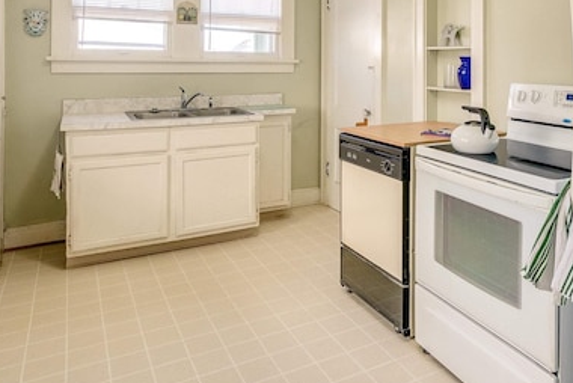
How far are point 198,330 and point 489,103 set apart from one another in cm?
197

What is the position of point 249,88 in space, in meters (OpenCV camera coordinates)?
(-0.31, -0.91, 4.65)

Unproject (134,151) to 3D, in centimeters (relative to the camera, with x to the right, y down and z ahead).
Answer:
(-98, -27, 366)

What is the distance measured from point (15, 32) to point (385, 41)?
2606 millimetres

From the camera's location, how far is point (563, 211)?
1.48 metres

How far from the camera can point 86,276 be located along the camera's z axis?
141 inches

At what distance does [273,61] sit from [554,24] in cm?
273

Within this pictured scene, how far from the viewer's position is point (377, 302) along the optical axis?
274 centimetres

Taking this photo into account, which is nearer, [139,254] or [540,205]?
[540,205]

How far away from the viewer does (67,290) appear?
337 cm

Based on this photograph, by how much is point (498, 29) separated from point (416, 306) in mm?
1554

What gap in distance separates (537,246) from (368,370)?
105 cm

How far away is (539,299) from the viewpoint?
5.47 ft

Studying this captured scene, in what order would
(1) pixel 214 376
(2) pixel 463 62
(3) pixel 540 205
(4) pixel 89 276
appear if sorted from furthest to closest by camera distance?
1. (4) pixel 89 276
2. (2) pixel 463 62
3. (1) pixel 214 376
4. (3) pixel 540 205

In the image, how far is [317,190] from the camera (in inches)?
200

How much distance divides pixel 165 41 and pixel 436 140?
267cm

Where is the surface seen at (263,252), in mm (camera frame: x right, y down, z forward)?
(-152, 429, 3874)

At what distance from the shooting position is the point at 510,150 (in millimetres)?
2082

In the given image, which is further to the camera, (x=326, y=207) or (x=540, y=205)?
(x=326, y=207)

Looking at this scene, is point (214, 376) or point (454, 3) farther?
point (454, 3)

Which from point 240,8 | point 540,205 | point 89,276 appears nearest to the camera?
point 540,205

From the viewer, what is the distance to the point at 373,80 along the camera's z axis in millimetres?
4060

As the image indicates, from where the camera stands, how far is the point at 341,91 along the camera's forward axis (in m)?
4.56
